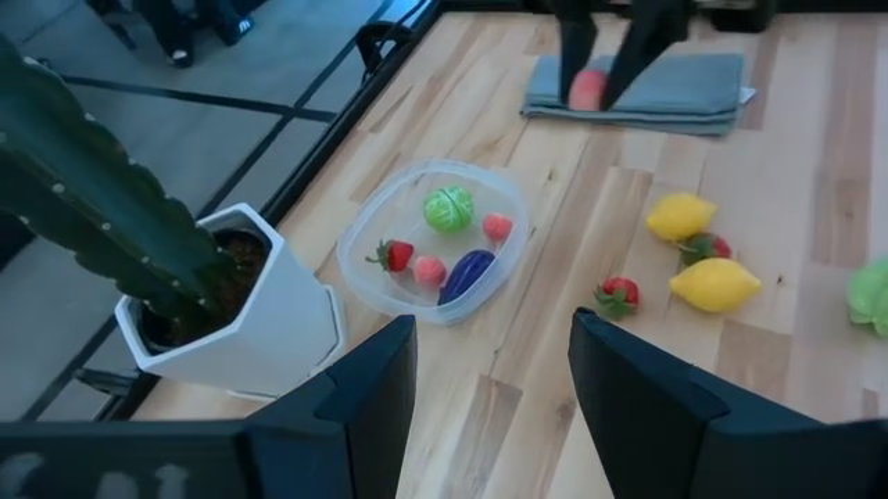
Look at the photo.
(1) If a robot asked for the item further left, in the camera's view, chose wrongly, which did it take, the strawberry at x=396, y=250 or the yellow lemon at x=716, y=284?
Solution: The yellow lemon.
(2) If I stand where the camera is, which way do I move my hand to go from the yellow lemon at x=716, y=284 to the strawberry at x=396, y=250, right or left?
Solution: Left.
